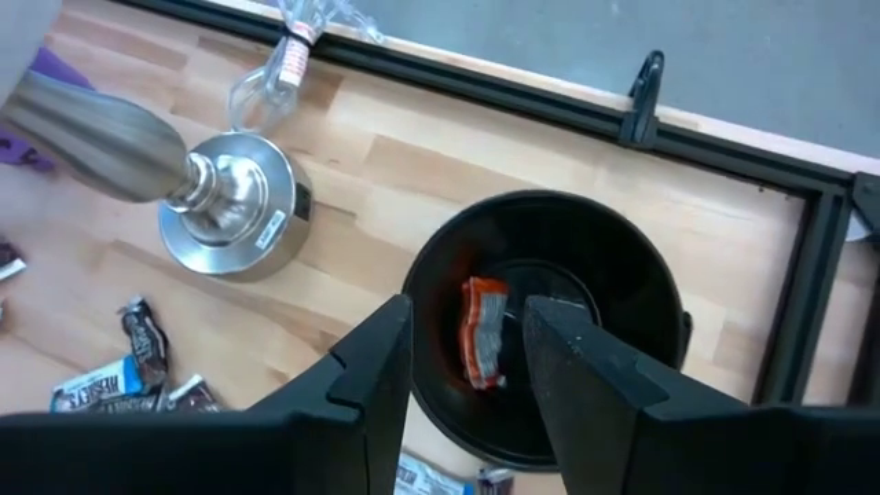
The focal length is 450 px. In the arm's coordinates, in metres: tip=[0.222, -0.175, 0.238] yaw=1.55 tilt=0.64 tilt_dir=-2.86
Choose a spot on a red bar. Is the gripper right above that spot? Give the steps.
Red bar: pixel (481, 337)
Spot straight below the gripper: (520, 346)
Error right in the picture ~ -0.028 m
Error up in the picture ~ 0.006 m
Picture right, in the arm's axes = (cos(yaw), sin(yaw)) = (cos(1.55), sin(1.55)) = (0.021, 1.000)
Picture up, in the arm's axes = (-sin(yaw), cos(yaw)) = (-1.000, 0.021)
Move = error right * picture right + error up * picture up = -0.028 * (0.021, 1.000) + 0.006 * (-1.000, 0.021) = (-0.007, -0.028) m
New position = tip + move = (0.222, -0.175) + (-0.007, -0.028) = (0.215, -0.203) m
Distance to move = sqrt((-0.007)**2 + (-0.028)**2) = 0.029 m
Lined up (within 0.02 m)? 0.029 >= 0.02, so no
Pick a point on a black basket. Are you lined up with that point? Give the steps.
Black basket: pixel (605, 261)
Spot straight below the gripper: (520, 346)
Error right in the picture ~ 0.059 m
Error up in the picture ~ 0.053 m
Picture right, in the arm's axes = (cos(yaw), sin(yaw)) = (cos(1.55), sin(1.55)) = (0.021, 1.000)
Picture up, in the arm's axes = (-sin(yaw), cos(yaw)) = (-1.000, 0.021)
Move = error right * picture right + error up * picture up = 0.059 * (0.021, 1.000) + 0.053 * (-1.000, 0.021) = (-0.052, 0.060) m
New position = tip + move = (0.222, -0.175) + (-0.052, 0.060) = (0.170, -0.115) m
Distance to move = sqrt((-0.052)**2 + 0.060**2) = 0.079 m
Lined up (within 0.02 m)? 0.079 >= 0.02, so no
